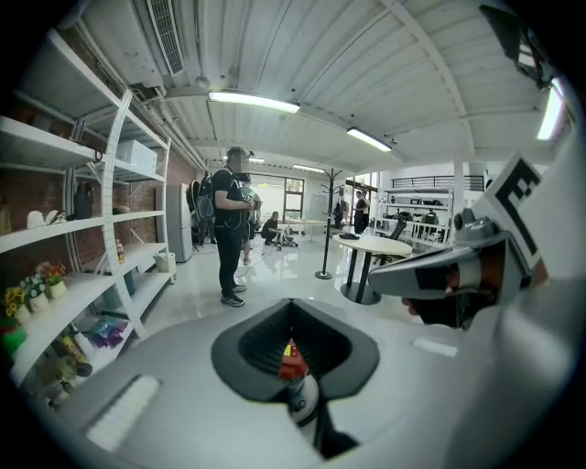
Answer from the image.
### Compute the depth of the surface at (315, 124) in camera coordinates.
A) 5.8m
B) 3.7m
C) 2.3m
C) 2.3m

### Work out how far the surface at (213, 127) is from the camera's viewpoint.
A) 2.3m
B) 3.4m
A) 2.3m

### From the camera's point of view, is the surface at (356, 282) or the surface at (354, 136) farther away?
A) the surface at (354, 136)
B) the surface at (356, 282)
A) the surface at (354, 136)

### Depth of the surface at (180, 246) from the viewer?
A) 2.2m
B) 1.2m
A) 2.2m

### Measure the straight-line distance from the surface at (248, 271) to the surface at (356, 282).
A) 0.9m
B) 0.5m
C) 0.2m
D) 1.7m
D) 1.7m

### Measure how far the surface at (354, 136) and the surface at (213, 127) are from each other.
A) 1.5m
B) 3.1m
B) 3.1m

### What's the as-the-crow-flies distance from the surface at (244, 156) to the surface at (180, 246)?
A) 2.1m
B) 0.2m
C) 0.5m
D) 1.0m
A) 2.1m

